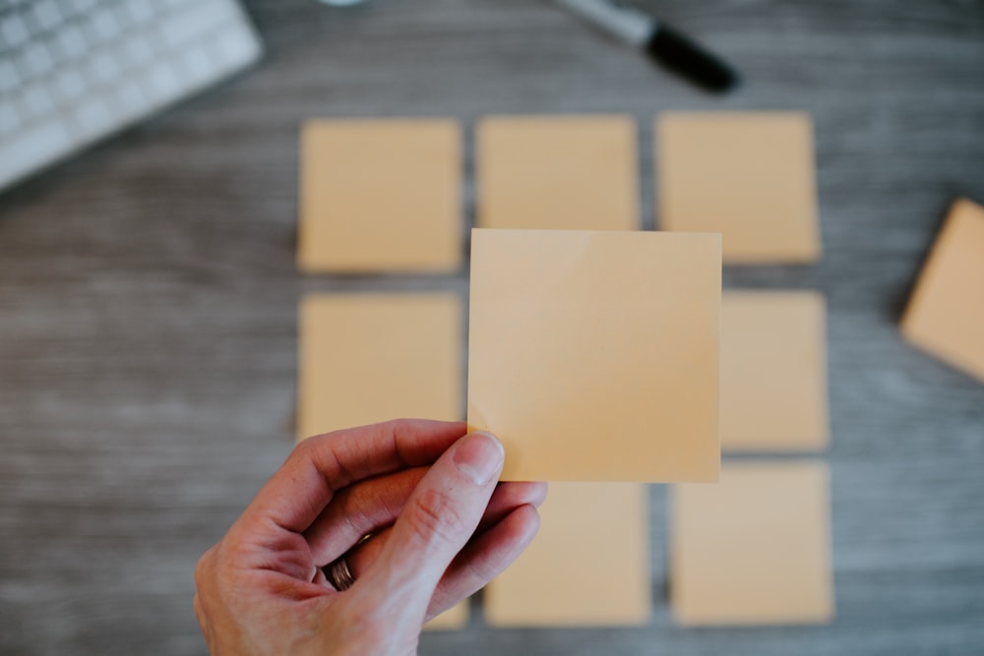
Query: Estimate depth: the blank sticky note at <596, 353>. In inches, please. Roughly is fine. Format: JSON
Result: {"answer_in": 10}
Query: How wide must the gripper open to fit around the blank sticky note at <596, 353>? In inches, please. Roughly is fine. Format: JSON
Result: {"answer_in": 4}
